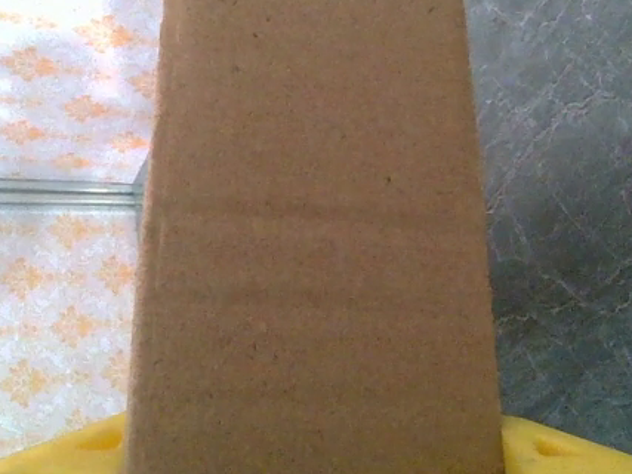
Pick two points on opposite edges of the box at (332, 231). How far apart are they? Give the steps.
Actual size: about 5.0 cm
Endpoints: (144, 231), (484, 231)
Apparent size = 484 - 144 = 340 px
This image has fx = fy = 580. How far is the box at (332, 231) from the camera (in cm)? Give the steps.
Depth = focal length * actual size / apparent size = 580 * 5.0 / 340 = 8.5 cm
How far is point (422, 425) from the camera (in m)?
0.08
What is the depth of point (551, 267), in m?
0.24
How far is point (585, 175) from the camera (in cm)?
22.4
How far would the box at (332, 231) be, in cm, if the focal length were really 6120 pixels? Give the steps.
Depth = focal length * actual size / apparent size = 6120 * 5.0 / 340 = 90.0 cm
